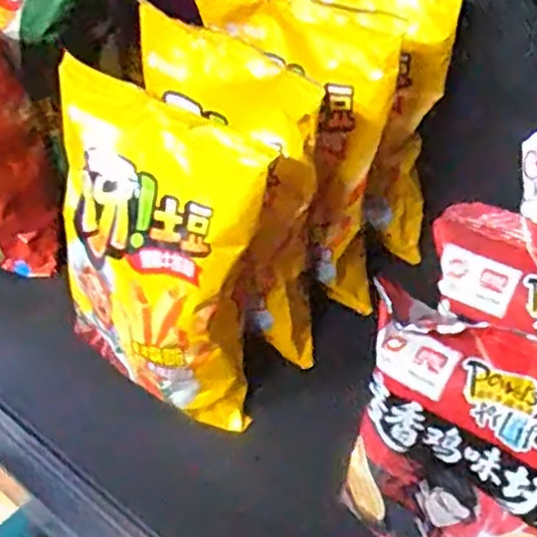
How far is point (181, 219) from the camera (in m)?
0.411
